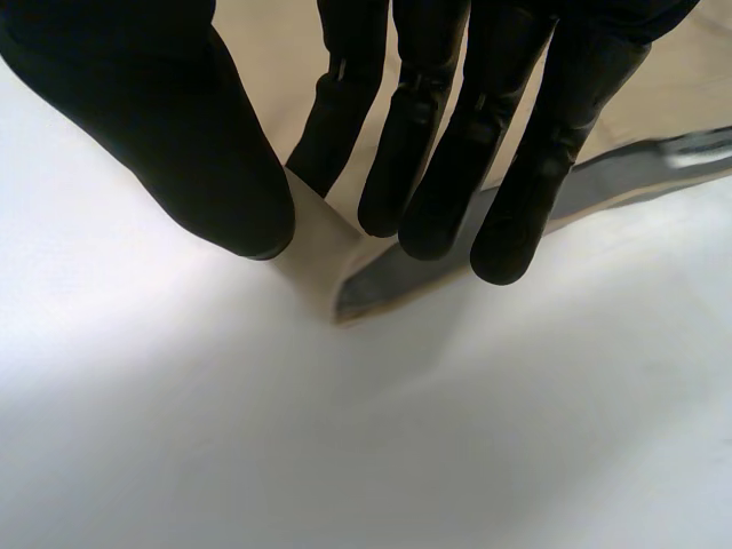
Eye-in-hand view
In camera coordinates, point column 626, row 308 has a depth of 0.209 m.
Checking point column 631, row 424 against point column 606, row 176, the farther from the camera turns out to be point column 606, row 176.
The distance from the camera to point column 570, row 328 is 0.200 m.
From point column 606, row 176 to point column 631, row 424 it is 0.125 m.
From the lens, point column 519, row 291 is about 0.204 m away.
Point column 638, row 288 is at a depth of 0.215 m.
